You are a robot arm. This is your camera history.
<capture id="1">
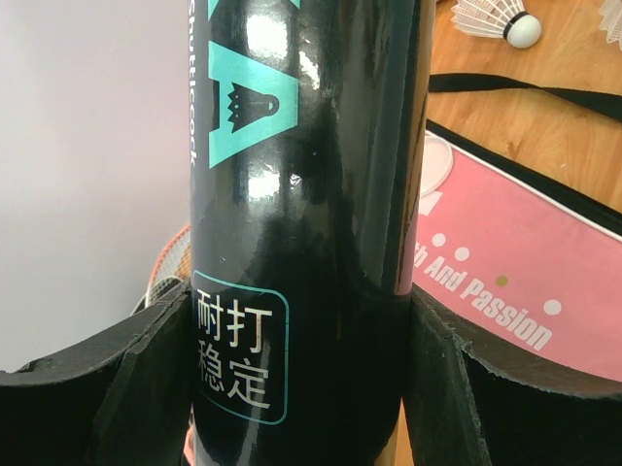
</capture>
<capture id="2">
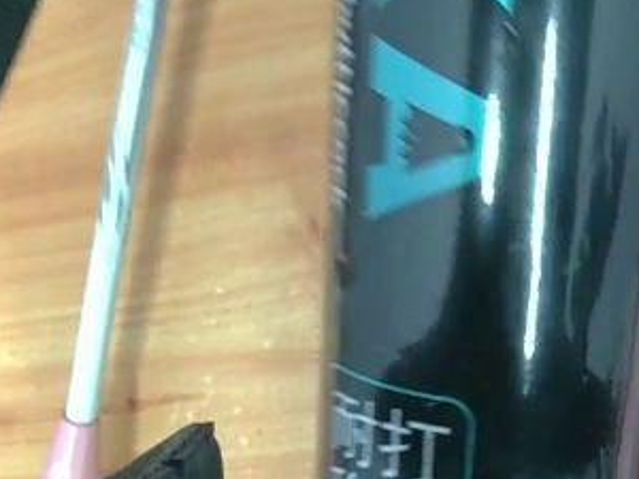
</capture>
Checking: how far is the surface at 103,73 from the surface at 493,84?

14 cm

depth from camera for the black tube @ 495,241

12 cm

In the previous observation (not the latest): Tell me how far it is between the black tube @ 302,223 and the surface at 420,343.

5 cm

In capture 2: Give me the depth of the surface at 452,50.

12 cm

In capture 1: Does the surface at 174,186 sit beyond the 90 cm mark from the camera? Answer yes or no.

no

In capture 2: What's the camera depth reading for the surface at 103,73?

23 cm

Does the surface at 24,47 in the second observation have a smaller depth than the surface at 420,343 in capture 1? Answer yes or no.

no

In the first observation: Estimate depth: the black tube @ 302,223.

9 cm

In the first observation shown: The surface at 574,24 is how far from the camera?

36 cm

